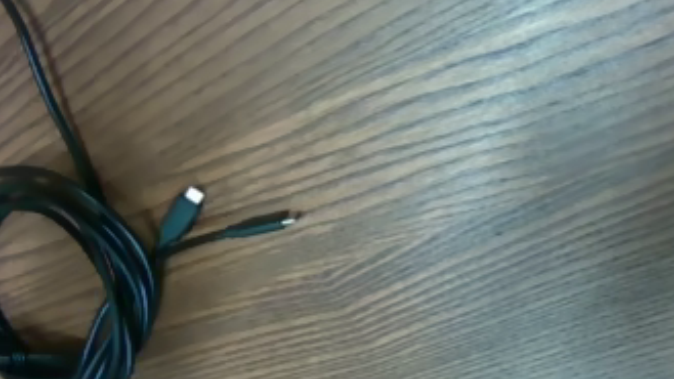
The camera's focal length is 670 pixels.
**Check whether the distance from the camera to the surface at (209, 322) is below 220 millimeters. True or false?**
false

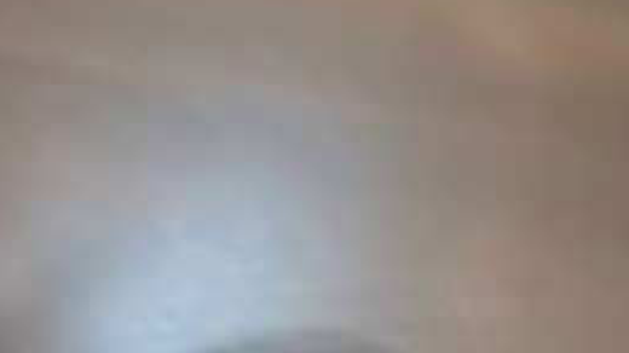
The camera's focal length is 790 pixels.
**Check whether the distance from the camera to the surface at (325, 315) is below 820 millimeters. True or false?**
true

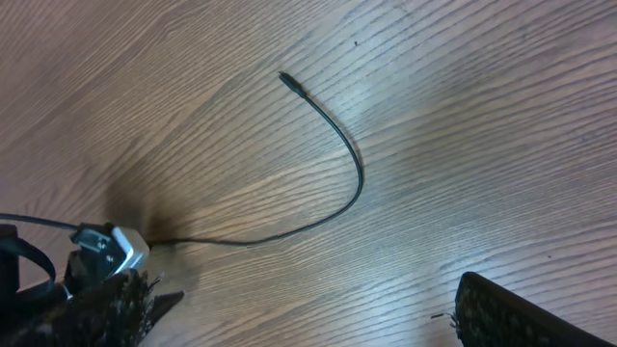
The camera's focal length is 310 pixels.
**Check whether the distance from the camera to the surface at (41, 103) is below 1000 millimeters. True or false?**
true

